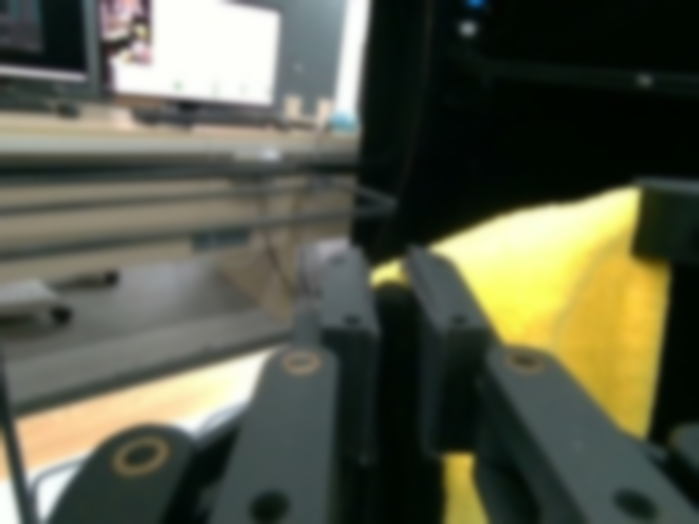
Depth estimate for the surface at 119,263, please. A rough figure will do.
around 5 ft
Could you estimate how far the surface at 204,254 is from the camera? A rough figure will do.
around 5 ft
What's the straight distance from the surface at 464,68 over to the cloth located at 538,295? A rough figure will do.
around 5 ft
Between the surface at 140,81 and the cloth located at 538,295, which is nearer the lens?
the cloth located at 538,295
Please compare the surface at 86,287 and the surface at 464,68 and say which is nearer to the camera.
the surface at 464,68
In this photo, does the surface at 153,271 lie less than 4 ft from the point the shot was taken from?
no
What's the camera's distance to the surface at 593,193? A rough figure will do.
around 4 ft
